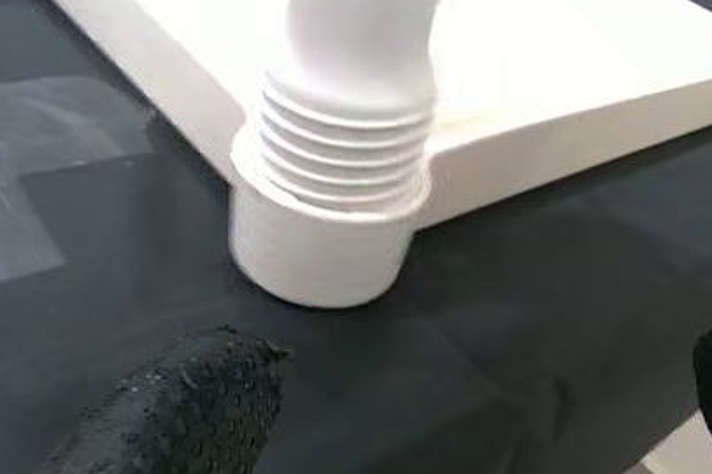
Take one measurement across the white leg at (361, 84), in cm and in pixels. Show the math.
Real size ≈ 4.5 cm
Edges: (267, 73), (434, 94)
Apparent size = √((434 - 267)² + (94 - 73)²) = 168 px
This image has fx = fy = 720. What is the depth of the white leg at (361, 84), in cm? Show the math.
Depth = focal length · real size / apparent size = 720 · 4.5 / 168 = 19.3 cm
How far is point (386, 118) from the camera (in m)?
0.19
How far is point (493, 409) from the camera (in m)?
0.22
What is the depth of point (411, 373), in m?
0.22
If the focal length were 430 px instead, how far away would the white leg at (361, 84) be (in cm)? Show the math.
Depth = focal length · real size / apparent size = 430 · 4.5 / 168 = 11.5 cm
